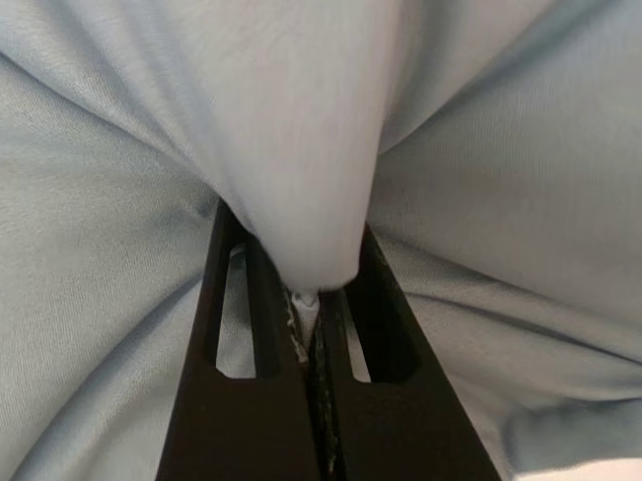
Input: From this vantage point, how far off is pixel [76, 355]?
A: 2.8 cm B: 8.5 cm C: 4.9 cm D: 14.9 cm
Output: D: 14.9 cm
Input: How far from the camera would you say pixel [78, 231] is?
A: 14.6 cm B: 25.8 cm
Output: A: 14.6 cm
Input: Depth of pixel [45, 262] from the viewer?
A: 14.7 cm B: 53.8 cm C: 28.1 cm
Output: A: 14.7 cm
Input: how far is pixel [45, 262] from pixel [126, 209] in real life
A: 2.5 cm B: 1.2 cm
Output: A: 2.5 cm
